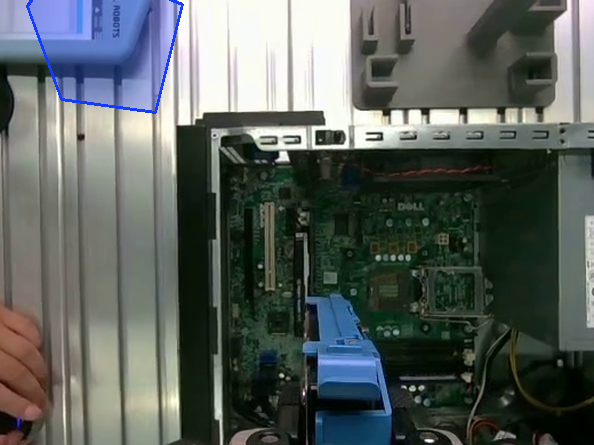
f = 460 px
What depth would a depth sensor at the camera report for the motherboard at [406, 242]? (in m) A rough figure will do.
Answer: 0.45
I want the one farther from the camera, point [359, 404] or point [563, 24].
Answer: point [563, 24]
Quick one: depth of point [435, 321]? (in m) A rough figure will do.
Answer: 0.45
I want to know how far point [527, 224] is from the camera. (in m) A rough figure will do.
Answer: 0.35
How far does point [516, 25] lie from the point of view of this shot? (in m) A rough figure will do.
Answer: 0.45
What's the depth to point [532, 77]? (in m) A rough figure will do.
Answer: 0.45
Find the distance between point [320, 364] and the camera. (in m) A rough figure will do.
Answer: 0.13
